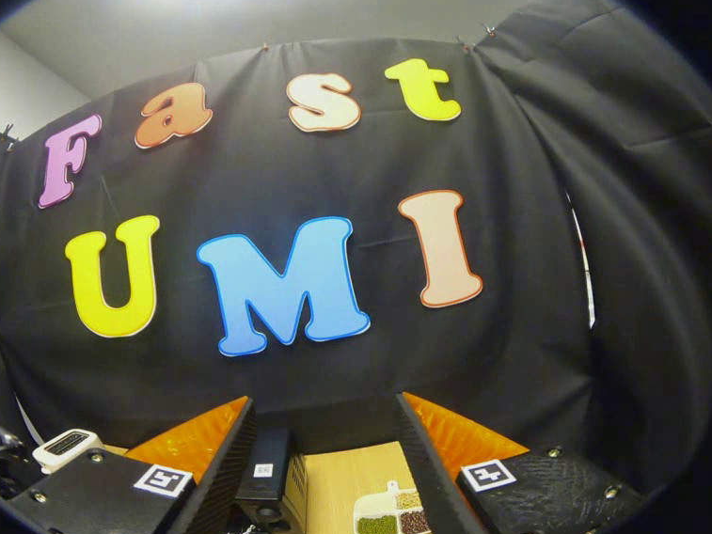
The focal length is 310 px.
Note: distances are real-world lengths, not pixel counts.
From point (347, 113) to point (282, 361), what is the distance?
67.1cm

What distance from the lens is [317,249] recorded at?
61.3cm

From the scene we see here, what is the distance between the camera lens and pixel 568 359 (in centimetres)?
60.7

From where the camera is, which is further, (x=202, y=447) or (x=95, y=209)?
(x=95, y=209)

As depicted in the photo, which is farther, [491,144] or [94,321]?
[491,144]

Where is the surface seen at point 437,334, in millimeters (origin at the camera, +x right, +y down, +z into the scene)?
(185, 167, 637)

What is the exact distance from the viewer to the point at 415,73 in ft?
2.265

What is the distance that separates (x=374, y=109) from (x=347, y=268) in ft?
1.521

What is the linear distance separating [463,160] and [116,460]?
80.4 centimetres

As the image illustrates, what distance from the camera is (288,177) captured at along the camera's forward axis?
61.3 centimetres

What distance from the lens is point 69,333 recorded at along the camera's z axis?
48.5 cm

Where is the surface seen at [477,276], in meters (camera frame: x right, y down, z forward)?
(0.283, 0.024, 0.657)

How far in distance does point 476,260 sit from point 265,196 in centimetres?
49.7

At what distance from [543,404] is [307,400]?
60.9cm

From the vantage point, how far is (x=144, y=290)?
0.536 m

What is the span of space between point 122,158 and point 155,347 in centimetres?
54.5

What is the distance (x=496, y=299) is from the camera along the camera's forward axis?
2.151 feet

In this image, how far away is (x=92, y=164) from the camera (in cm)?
52.2

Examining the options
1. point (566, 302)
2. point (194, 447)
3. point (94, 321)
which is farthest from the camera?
point (566, 302)

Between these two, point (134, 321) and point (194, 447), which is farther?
point (134, 321)

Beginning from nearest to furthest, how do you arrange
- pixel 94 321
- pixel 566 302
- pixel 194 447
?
pixel 194 447, pixel 94 321, pixel 566 302

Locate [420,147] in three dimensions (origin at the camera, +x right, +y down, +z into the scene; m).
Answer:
(0.166, -0.330, 0.670)

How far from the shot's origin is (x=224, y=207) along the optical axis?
1.920 ft
